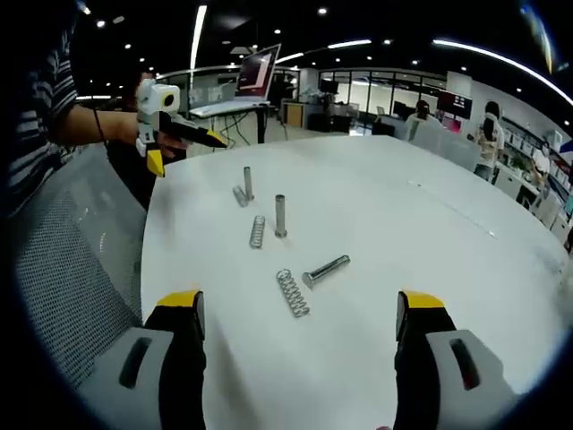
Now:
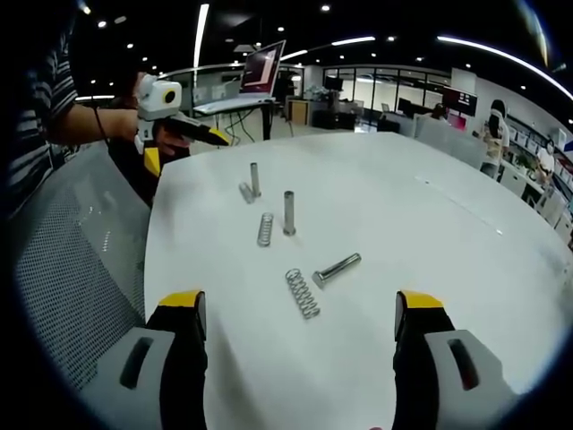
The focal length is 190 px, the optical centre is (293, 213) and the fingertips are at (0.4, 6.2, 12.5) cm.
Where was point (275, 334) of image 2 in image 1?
[266, 332]
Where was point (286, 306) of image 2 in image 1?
[278, 305]
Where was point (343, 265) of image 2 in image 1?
[332, 267]
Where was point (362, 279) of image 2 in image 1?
[351, 279]
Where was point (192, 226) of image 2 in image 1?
[187, 228]
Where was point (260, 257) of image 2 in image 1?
[253, 258]
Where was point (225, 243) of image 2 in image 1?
[218, 245]
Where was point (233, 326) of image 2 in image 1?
[229, 325]
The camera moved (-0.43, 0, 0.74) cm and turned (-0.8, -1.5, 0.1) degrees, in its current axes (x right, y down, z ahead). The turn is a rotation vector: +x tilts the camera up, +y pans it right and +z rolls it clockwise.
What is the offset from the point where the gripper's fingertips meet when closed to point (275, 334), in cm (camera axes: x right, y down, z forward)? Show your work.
In image 1: (266, 332)
Lens distortion: too large to triangulate
Depth ≈ 13.6 cm
Right of the camera ≈ -1.5 cm
Down from the camera ≈ 10.2 cm
From the fingertips = (right, down, depth) − fingertips = (-1.5, 10.2, 13.6) − (0.4, 6.2, 12.5) = (-1.9, 4.0, 1.1) cm
If I closed now, would that point be between the fingertips? no
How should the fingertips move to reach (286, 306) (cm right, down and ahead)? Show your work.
In image 1: (278, 305)
Lens distortion: small
Without the rotation = (278, 305) rotated by (0.8, 1.5, -0.1) degrees = (283, 302)
Shift in y = 302 − 306 = -4 px, too small to triangulate
Depth ≈ 16.0 cm
Right of the camera ≈ -0.6 cm
Down from the camera ≈ 8.6 cm
From the fingertips = (right, down, depth) − fingertips = (-0.6, 8.6, 16.0) − (0.4, 6.2, 12.5) = (-1.0, 2.4, 3.5) cm
If I closed now, would that point be between the fingertips? no
